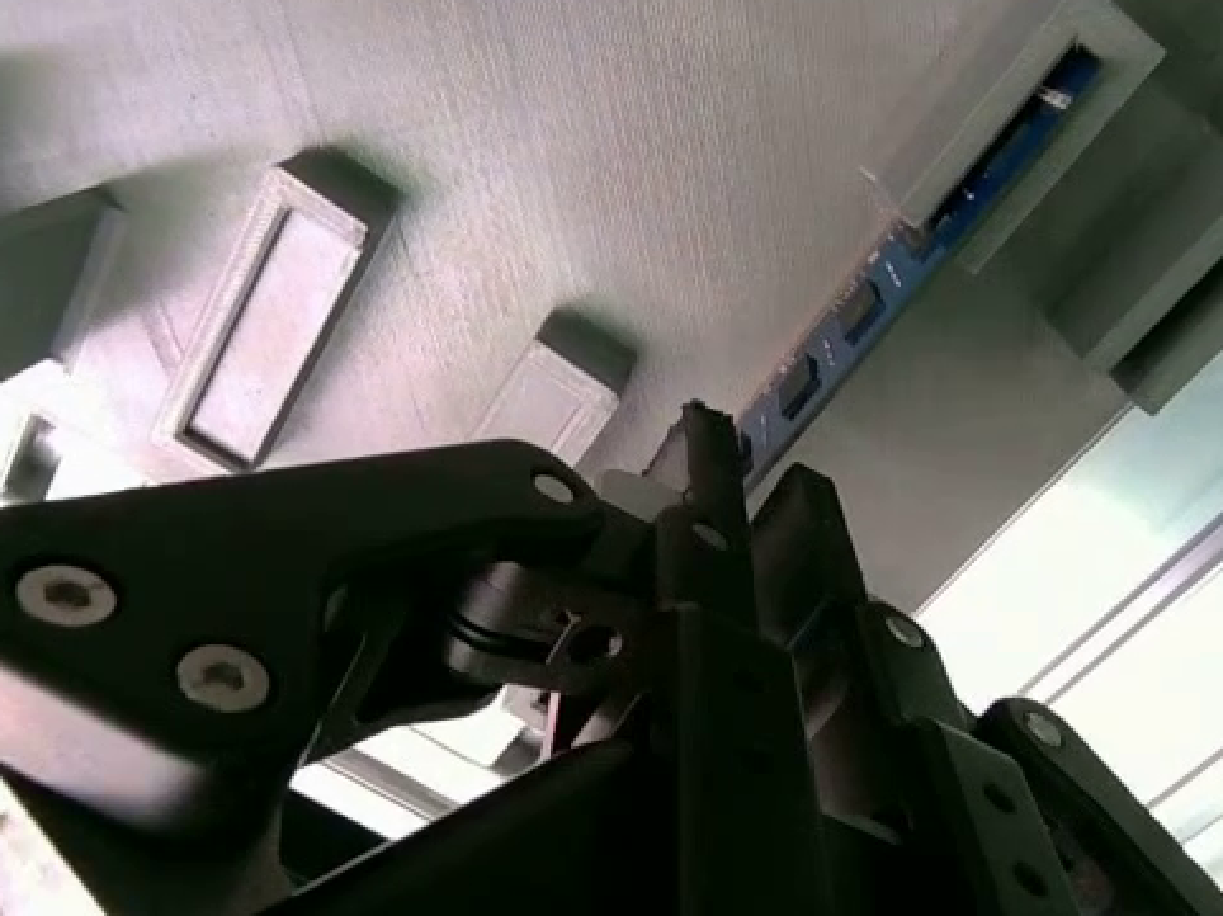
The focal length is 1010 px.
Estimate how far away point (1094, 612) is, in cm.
20.2
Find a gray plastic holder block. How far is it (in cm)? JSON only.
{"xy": [320, 214], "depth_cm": 15.5}
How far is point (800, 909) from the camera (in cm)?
7.2
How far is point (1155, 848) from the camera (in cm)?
10.7
